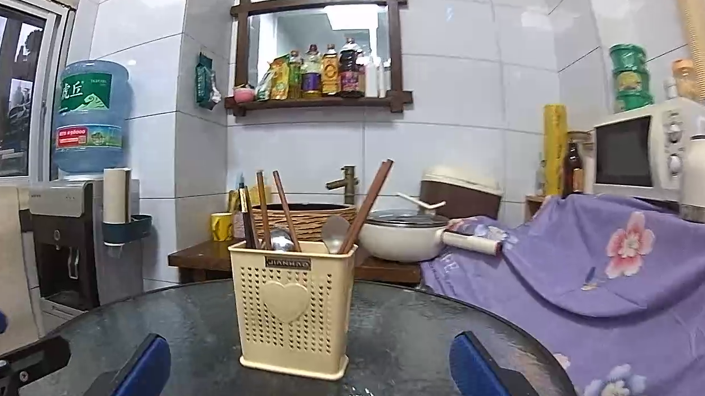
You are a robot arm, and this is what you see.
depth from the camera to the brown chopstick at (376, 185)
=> 38.7 centimetres.
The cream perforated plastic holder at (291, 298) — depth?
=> 38.9 centimetres.
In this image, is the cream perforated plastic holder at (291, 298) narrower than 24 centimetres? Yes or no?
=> Yes.
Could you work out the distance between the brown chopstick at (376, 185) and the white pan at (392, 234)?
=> 58.0 centimetres.
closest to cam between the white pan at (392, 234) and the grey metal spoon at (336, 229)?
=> The grey metal spoon.
